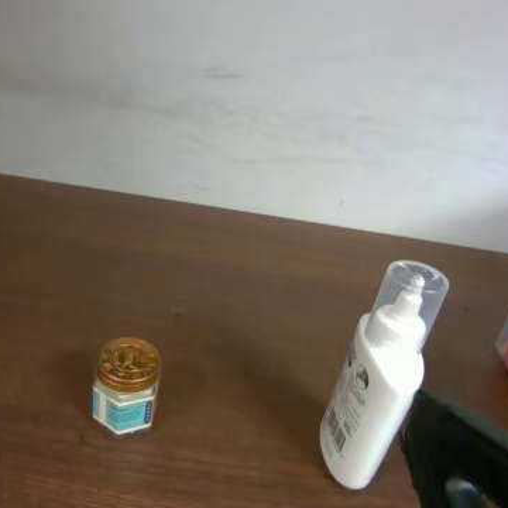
Compared with the jar at (127, 387), the jaws are further to the right in the image.
Horizontal side of the bottle at (378, 381) where the fingertips appear: left
